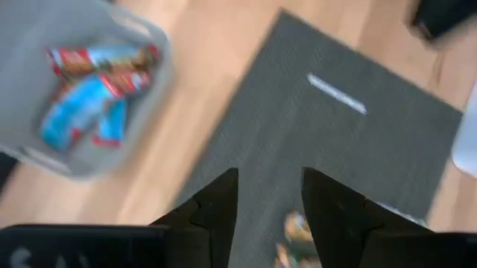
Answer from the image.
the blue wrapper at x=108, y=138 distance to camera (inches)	12.0
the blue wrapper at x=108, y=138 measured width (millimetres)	32
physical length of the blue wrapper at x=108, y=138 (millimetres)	64
